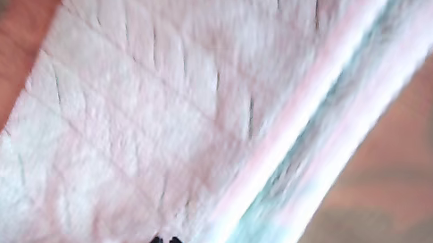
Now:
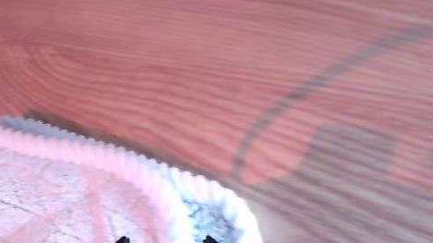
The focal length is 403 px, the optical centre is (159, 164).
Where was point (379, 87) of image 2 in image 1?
out of view
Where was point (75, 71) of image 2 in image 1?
out of view
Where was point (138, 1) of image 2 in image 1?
out of view
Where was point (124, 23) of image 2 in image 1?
out of view
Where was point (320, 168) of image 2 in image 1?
out of view
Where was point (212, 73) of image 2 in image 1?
out of view
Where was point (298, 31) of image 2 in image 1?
out of view
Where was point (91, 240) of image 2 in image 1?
out of view
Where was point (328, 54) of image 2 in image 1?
out of view
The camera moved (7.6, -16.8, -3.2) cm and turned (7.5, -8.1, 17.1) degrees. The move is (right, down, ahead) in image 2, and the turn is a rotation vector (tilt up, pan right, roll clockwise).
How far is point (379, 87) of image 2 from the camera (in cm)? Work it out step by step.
Match in image 1: out of view, so can't triangulate
Depth ≈ 12.1 cm
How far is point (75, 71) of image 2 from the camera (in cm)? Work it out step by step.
Match in image 1: out of view, so can't triangulate
Depth ≈ 19.2 cm
